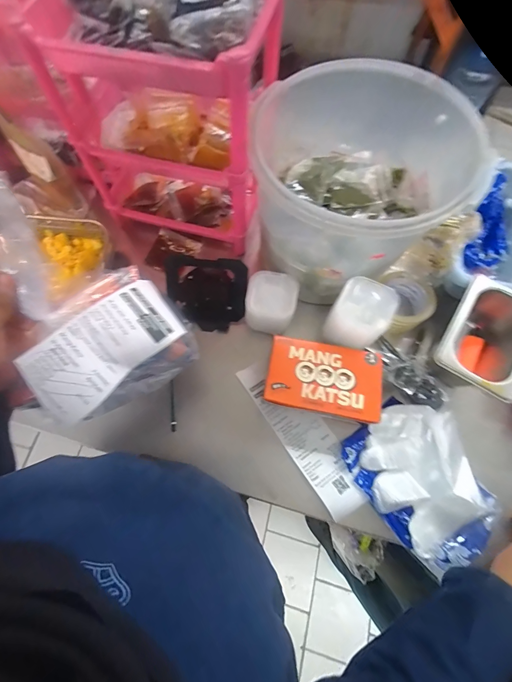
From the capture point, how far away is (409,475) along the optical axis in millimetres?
510

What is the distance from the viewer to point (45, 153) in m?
0.520

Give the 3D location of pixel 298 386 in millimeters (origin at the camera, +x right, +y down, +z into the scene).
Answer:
(62, 68, 500)

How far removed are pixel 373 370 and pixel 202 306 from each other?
0.311 meters

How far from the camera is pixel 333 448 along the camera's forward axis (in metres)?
0.530

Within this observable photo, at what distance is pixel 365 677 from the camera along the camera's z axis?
1.119 feet

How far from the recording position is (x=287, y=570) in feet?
3.893

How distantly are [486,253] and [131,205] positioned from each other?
2.264 ft

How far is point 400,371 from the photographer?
54.1 cm

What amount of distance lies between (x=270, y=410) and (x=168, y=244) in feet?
1.286

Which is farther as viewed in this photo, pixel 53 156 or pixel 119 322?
pixel 53 156

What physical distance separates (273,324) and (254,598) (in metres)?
0.382

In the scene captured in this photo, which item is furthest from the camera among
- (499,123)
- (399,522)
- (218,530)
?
(499,123)

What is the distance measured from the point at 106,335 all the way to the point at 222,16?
355mm

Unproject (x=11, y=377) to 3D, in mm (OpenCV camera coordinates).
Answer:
(-240, 35, 287)

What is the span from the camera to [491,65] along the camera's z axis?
1.548m

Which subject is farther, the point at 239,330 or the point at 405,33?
the point at 405,33

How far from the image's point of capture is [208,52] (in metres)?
0.334

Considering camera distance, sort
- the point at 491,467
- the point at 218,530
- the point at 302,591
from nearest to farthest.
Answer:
the point at 218,530 → the point at 491,467 → the point at 302,591

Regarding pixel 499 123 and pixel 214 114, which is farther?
pixel 499 123

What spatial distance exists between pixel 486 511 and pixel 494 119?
2303 mm

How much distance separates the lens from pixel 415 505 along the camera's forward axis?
50.6cm

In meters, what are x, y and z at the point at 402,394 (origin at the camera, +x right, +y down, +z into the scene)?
(0.243, 0.089, 0.567)
